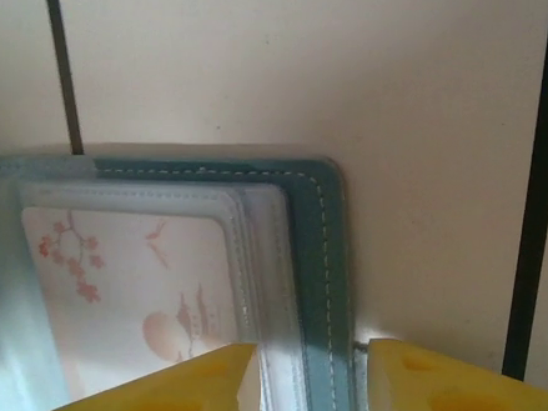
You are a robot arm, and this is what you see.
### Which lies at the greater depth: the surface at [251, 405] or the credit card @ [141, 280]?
The credit card @ [141, 280]

